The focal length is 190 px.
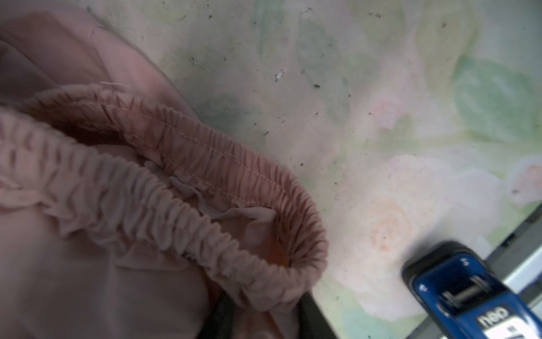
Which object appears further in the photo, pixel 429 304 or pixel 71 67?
pixel 71 67

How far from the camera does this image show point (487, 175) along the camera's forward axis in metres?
0.103

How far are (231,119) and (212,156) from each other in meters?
0.029

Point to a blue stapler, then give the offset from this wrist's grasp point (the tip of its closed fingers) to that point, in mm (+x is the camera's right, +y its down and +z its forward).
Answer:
[469,293], offset (101, -1, -1)

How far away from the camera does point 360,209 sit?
0.117 metres

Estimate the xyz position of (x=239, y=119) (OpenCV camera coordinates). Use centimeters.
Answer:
(-1.6, -3.9, 12.5)

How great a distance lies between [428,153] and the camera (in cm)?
10.7

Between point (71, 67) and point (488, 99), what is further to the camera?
point (71, 67)

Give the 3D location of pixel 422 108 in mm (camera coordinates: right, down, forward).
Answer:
(87, -39, 105)

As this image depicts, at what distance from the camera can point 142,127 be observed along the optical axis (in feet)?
0.369

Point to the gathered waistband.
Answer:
[181,164]

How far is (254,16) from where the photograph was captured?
0.115 m

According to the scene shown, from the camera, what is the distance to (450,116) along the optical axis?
103 mm

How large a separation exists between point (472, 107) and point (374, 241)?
84 millimetres

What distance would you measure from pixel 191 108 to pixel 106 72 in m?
0.062

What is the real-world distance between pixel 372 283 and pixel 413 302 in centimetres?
2.5

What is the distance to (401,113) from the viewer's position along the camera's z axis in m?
0.107

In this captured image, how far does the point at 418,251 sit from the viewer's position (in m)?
0.114
